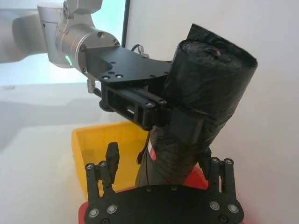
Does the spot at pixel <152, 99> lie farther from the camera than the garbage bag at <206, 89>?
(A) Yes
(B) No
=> (A)
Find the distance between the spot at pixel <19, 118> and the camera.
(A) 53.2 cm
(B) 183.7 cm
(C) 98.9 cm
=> (A)
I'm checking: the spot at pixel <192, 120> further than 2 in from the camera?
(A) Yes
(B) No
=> (A)
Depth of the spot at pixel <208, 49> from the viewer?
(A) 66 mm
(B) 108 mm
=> (B)
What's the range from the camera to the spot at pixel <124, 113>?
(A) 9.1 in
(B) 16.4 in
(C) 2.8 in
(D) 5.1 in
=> (D)
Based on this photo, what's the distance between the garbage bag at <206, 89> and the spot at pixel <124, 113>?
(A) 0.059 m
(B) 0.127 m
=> (A)
